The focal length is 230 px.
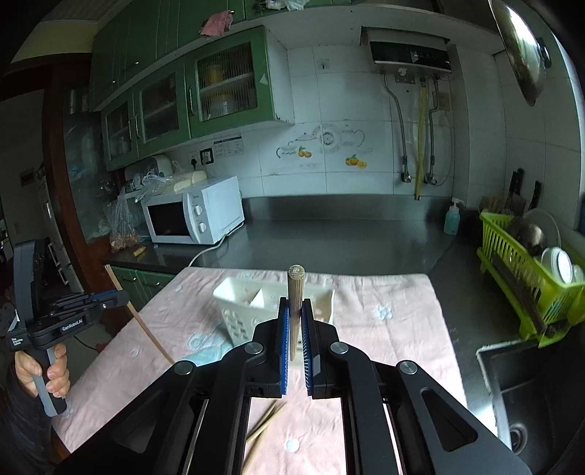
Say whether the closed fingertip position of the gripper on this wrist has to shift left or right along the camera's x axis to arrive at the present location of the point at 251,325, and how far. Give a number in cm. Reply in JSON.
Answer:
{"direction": "left", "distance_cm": 6.5}

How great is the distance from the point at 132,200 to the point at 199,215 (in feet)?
1.960

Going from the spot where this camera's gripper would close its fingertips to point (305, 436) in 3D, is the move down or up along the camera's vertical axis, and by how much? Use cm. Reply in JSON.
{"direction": "down", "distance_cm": 23.9}

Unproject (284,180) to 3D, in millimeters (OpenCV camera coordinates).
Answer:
(-36, -344, 1096)

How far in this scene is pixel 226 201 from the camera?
0.990 meters

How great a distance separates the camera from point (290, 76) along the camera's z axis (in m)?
0.841

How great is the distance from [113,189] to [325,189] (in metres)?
1.364

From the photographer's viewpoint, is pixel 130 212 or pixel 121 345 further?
pixel 130 212

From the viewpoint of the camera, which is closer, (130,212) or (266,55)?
(266,55)

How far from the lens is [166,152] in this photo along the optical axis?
1.084 meters

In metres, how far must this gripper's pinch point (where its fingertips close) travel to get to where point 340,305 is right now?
0.405

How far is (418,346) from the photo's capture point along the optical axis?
0.361m

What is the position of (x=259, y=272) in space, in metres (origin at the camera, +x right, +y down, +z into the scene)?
(-0.098, 0.072, 0.682)

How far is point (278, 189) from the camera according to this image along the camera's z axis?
1.124 metres

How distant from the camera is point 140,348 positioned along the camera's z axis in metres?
0.406

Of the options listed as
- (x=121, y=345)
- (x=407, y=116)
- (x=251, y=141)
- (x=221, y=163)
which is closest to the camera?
(x=121, y=345)

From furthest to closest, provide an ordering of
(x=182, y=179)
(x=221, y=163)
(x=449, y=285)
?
(x=221, y=163)
(x=182, y=179)
(x=449, y=285)

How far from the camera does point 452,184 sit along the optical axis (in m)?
0.862

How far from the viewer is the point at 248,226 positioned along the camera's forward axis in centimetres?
110.8

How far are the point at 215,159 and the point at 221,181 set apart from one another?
286 millimetres

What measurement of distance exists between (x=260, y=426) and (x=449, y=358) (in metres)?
0.357

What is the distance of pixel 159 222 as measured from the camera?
96.7 centimetres

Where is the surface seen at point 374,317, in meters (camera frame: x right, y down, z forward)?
(0.182, 0.150, 0.456)

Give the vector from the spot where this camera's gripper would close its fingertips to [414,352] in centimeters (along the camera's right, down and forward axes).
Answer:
(23.2, 16.0, 22.0)

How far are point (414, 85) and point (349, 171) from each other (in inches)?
22.02

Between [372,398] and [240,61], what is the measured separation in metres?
0.975

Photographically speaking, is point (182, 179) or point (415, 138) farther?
point (182, 179)
